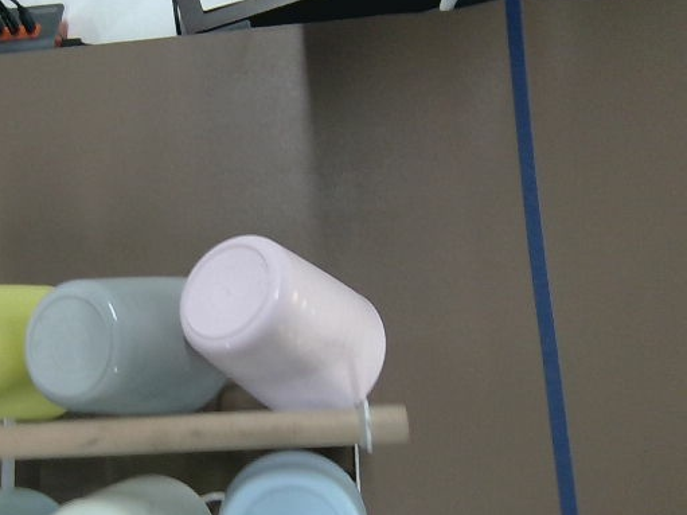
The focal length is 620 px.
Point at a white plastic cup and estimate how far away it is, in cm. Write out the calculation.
Pixel: (293, 335)
Edge pixels: (192, 269), (370, 388)
Apparent span = sqrt((370 - 192)**2 + (388 - 269)**2) = 214 px
Physical span ~ 9.7 cm
Depth = focal length * physical span / apparent span = 620 * 9.7 / 214 = 28.1 cm
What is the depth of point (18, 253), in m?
0.448
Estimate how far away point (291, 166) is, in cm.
44.0
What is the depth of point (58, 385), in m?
0.265
